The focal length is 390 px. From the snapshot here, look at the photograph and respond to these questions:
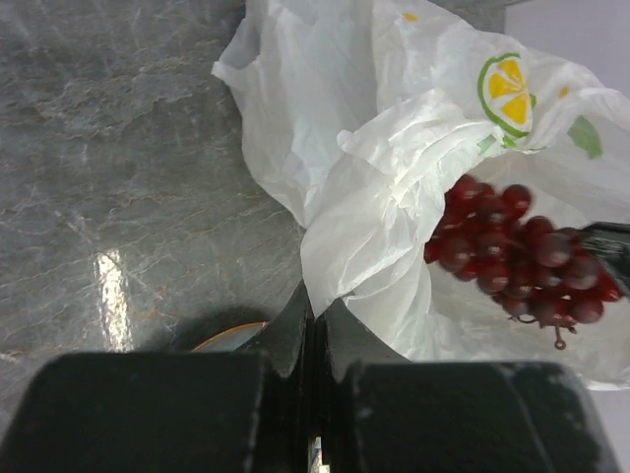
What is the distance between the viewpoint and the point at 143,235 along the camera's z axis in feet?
0.885

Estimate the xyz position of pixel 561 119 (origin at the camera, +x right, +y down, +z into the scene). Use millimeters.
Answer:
(167, -82, 264)

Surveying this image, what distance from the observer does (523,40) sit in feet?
2.196

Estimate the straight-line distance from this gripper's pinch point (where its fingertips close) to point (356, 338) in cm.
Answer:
6.2

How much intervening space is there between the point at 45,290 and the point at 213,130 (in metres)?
0.156

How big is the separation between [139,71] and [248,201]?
0.407 ft

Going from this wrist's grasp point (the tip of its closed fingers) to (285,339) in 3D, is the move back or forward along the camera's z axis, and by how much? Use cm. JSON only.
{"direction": "back", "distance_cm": 6.1}

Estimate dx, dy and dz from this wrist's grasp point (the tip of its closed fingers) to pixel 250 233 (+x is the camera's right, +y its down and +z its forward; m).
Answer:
(-0.059, -0.023, 0.184)

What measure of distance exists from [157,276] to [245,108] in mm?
142

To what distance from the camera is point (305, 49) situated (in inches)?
10.85

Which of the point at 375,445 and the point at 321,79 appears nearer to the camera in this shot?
the point at 375,445

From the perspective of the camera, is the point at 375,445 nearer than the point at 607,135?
Yes

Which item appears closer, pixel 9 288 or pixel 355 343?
pixel 355 343

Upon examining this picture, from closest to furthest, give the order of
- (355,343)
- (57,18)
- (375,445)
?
(375,445) < (355,343) < (57,18)

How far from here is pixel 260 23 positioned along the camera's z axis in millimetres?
281

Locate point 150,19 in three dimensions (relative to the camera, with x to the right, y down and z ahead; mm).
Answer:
(-114, -146, 255)

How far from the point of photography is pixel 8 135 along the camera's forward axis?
0.211 metres

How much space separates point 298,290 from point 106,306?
19.1 cm

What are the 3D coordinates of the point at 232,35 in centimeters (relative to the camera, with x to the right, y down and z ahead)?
(-6.9, -15.7, 29.9)

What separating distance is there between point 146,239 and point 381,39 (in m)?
0.205

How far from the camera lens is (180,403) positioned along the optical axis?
0.031 metres

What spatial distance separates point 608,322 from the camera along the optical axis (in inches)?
10.43

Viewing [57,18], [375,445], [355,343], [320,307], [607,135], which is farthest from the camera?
[607,135]

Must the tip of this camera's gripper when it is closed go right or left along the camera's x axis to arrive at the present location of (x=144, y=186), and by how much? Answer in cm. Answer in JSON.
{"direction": "left", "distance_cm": 12.1}

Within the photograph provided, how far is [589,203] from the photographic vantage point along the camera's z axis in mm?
284

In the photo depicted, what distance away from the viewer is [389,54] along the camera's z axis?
227mm

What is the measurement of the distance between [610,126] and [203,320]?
337 millimetres
